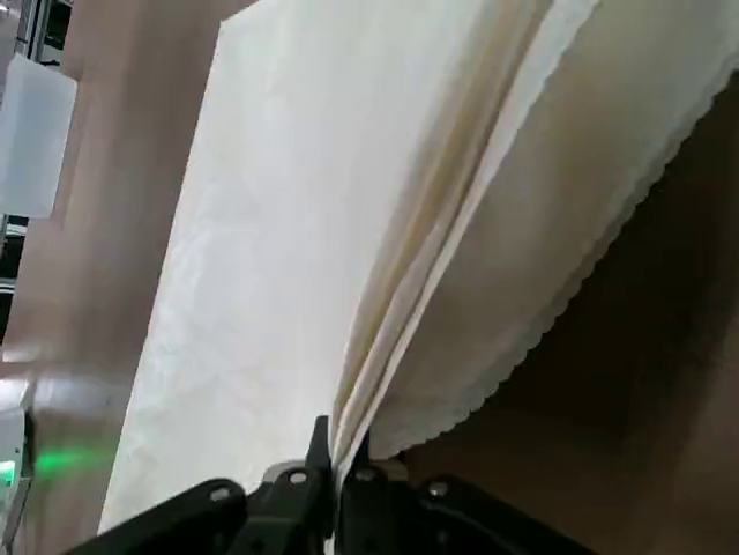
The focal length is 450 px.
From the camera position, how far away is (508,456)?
0.15 m

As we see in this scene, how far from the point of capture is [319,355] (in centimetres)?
22.4

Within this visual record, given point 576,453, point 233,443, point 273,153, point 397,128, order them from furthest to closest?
point 273,153 > point 233,443 > point 397,128 > point 576,453

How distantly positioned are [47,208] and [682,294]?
113.9 centimetres

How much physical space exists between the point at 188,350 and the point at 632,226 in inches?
11.31

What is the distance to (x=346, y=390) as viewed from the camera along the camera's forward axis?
126 mm

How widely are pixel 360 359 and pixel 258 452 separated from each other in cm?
15.0

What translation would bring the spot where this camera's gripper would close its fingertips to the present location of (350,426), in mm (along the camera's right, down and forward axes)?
(3, -14, -31)

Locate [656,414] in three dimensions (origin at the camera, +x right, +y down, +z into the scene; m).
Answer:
(0.080, 0.038, 0.125)

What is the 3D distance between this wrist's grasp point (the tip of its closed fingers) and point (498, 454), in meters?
0.05

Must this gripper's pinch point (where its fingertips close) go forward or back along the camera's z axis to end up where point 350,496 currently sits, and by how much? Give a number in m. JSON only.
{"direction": "back", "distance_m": 0.055}

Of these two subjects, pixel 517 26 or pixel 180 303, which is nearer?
pixel 517 26

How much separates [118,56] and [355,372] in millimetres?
773

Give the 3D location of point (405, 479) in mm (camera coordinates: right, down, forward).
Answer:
(9, 51, 113)

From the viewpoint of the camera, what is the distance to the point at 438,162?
11.6cm

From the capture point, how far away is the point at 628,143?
4.92 inches

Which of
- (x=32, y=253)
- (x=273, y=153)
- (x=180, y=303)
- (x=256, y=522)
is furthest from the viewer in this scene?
(x=32, y=253)

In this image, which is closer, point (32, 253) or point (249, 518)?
point (249, 518)

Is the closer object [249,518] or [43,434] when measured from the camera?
[249,518]

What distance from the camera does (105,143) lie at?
2.177 feet

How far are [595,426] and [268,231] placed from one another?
20.8cm

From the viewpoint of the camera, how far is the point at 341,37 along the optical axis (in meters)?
0.25

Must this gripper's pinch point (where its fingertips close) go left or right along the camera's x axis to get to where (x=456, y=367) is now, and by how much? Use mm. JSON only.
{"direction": "right", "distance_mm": 36}

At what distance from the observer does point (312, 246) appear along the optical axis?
0.800ft

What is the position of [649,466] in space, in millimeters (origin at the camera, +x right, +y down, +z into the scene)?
(78, 52, 124)

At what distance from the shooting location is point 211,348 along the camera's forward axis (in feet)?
0.98

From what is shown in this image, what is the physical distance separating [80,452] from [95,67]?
0.67 metres
